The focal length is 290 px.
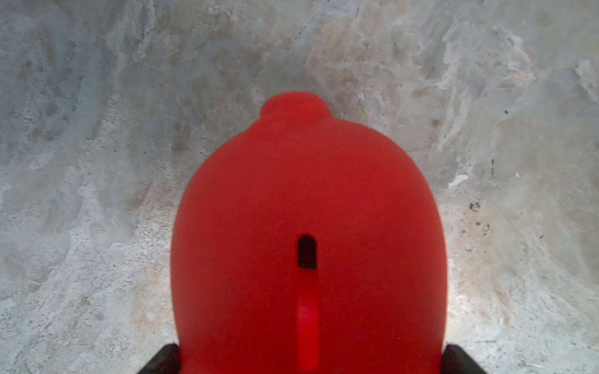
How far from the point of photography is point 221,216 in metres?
0.082

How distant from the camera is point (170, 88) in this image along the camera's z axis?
16.8cm

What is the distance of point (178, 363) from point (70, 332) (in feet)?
0.513

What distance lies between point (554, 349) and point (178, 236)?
21.7cm

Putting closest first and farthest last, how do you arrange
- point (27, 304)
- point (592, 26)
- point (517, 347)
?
point (592, 26)
point (517, 347)
point (27, 304)

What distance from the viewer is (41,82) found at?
17.5cm

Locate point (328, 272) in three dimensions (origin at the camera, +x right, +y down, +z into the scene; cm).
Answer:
(0.8, 2.1, 7.5)

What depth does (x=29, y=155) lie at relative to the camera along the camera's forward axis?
0.595 ft

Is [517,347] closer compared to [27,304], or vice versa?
[517,347]

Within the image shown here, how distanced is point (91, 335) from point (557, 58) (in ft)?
1.037

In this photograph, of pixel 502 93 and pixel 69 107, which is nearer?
pixel 502 93

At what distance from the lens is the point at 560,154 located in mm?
153

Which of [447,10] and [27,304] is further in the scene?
[27,304]

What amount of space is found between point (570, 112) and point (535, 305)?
103 millimetres

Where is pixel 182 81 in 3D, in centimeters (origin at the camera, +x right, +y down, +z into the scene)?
(-6.7, -5.6, 16.7)

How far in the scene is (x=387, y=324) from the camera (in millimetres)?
77

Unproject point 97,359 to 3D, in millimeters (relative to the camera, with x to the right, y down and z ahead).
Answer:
(-133, 107, 191)

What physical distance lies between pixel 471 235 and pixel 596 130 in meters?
0.083

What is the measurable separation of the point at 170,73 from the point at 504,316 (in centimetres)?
23.5

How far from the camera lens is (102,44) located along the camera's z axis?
0.554ft

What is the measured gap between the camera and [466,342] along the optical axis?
16.8 cm

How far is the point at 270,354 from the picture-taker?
2.97 inches

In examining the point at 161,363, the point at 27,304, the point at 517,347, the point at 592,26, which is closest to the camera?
the point at 161,363
